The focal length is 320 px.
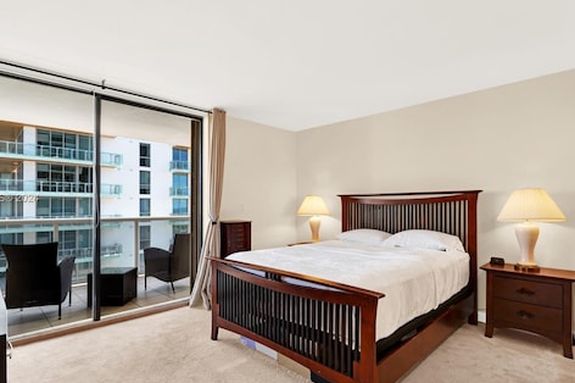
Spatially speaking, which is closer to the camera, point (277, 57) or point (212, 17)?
point (212, 17)

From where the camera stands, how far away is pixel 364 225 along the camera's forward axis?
4347mm

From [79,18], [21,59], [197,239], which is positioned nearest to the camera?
[79,18]

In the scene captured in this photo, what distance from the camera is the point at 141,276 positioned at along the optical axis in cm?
429

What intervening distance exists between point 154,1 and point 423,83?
2609 mm

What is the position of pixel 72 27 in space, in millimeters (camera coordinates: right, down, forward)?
(-1500, -1137, 2164)

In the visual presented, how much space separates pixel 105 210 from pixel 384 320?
3.23 metres

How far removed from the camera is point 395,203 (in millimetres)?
4043

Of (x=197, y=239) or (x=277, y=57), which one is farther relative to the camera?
(x=197, y=239)

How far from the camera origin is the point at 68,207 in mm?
3546

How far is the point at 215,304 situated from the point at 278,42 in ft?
7.53

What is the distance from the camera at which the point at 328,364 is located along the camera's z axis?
2030mm

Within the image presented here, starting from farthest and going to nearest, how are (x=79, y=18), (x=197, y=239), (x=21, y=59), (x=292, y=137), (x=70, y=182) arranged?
(x=292, y=137) → (x=197, y=239) → (x=70, y=182) → (x=21, y=59) → (x=79, y=18)

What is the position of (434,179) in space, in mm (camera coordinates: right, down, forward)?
(1709, -130, 3817)

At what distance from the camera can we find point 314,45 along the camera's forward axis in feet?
8.28

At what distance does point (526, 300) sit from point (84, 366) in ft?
12.1

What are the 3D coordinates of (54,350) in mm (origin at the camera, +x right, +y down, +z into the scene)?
(-1999, 1360, 2586)

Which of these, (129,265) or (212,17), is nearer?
(212,17)

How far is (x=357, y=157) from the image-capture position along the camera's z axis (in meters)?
4.54

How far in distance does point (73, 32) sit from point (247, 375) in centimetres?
277

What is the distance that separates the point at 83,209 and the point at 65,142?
778 millimetres

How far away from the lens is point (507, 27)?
7.59 ft

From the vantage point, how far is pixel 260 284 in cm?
244
